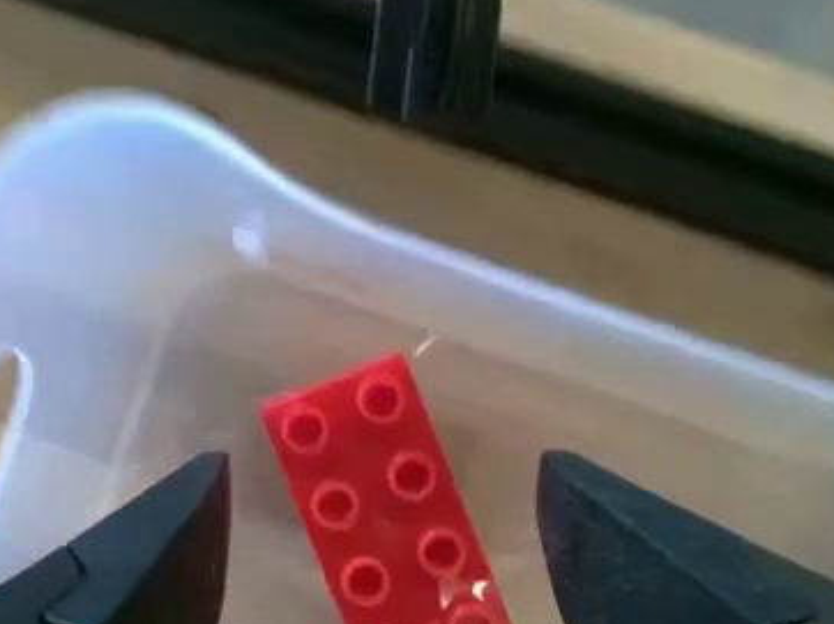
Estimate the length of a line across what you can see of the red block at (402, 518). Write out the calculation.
Actual span ~ 3.0 cm
Endpoints: (317, 552), (458, 497)
Span in the image = sqrt((458 - 317)**2 + (552 - 497)**2) = 151 px
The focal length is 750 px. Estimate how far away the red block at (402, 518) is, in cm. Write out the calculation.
Distance from the camera = focal length * actual span / span in the image = 750 * 3.0 / 151 = 14.9 cm
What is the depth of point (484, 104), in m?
0.15
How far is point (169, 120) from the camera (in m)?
0.10
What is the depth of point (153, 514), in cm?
8.3
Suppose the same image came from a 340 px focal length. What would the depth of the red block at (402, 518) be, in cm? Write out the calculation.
Distance from the camera = focal length * actual span / span in the image = 340 * 3.0 / 151 = 6.8 cm
